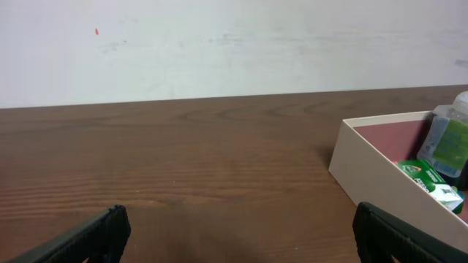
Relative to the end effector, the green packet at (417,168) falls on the right.
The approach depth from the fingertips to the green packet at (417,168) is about 8 inches.
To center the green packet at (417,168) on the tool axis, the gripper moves 10 inches to the right and 5 inches down.
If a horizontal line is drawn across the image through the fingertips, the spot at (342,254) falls below it.
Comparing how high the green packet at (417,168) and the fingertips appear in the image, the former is higher.
